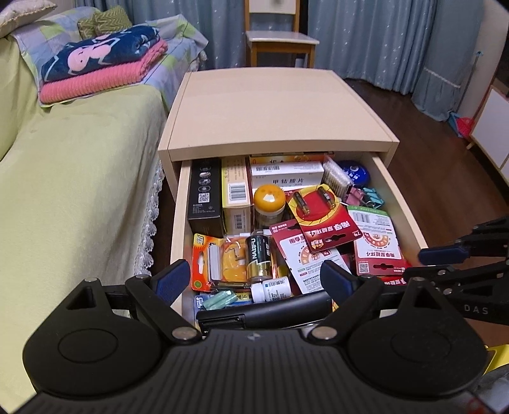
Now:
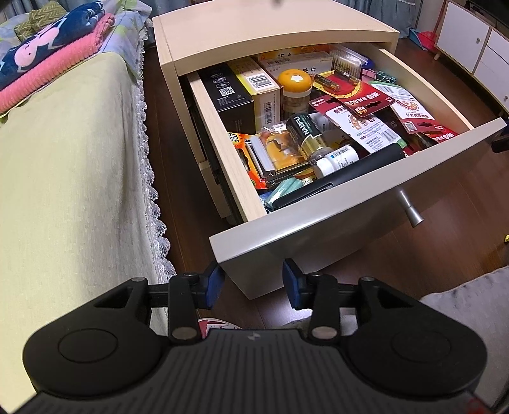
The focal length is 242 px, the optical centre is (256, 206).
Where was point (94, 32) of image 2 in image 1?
[142, 61]
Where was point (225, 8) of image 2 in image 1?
[245, 85]
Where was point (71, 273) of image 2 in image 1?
[62, 281]
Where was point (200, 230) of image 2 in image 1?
hidden
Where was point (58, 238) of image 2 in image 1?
[59, 252]
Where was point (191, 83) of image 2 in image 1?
[182, 170]
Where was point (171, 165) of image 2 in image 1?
hidden
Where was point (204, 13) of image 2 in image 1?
[224, 88]
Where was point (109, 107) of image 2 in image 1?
[130, 150]
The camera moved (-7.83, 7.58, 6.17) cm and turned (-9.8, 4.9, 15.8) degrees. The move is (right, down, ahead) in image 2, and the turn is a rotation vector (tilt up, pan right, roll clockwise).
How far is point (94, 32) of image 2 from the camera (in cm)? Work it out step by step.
In image 1: (142, 61)
Lens distortion: too large to triangulate
Estimated depth ~ 45.5 cm
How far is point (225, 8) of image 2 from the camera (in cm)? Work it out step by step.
In image 1: (245, 85)
Lens distortion: too large to triangulate
Estimated depth ~ 34.1 cm
